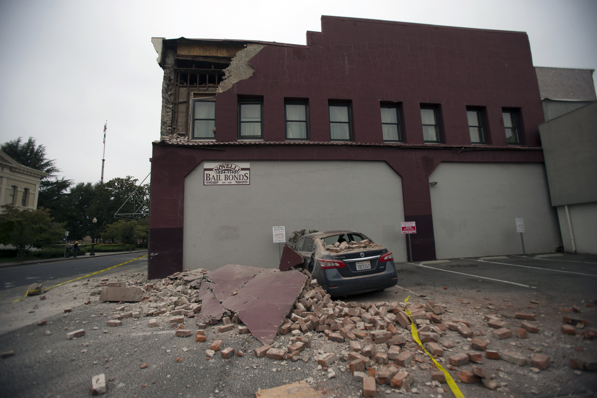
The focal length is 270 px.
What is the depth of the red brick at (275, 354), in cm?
339.8
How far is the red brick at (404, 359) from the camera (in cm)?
313.9
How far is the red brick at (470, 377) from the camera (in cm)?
274.0
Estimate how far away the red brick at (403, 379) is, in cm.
274.2
